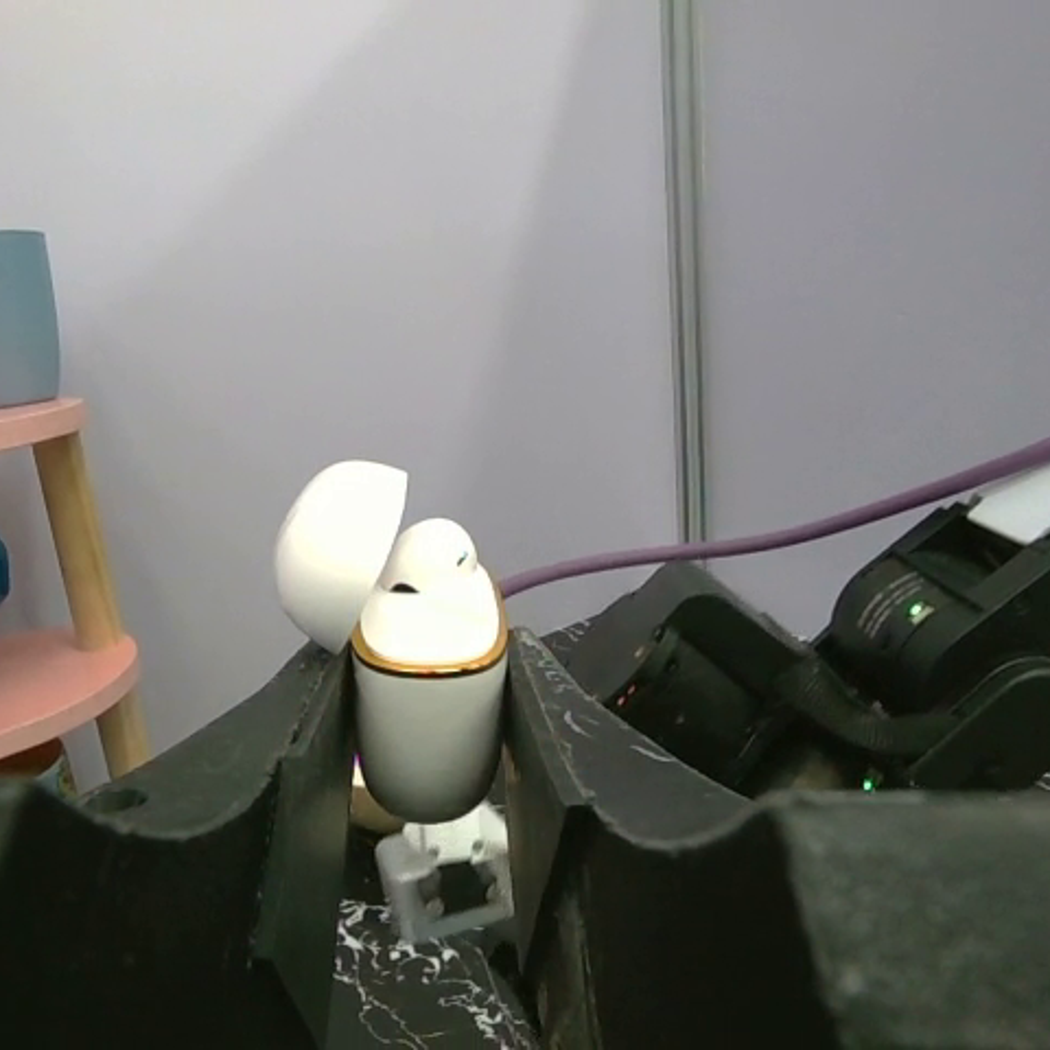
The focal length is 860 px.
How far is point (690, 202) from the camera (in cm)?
98.8
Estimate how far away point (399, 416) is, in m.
0.84
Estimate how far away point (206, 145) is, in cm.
69.2
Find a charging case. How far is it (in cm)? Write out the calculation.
Pixel: (427, 646)
Edge pixels: (331, 466), (481, 799)
Size in pixels = √((481 − 331)² + (799 − 466)²) = 365 px
Actual size ≈ 5.3 cm
Depth = focal length × actual size / size in pixels = 860 × 5.3 / 365 = 12.5 cm
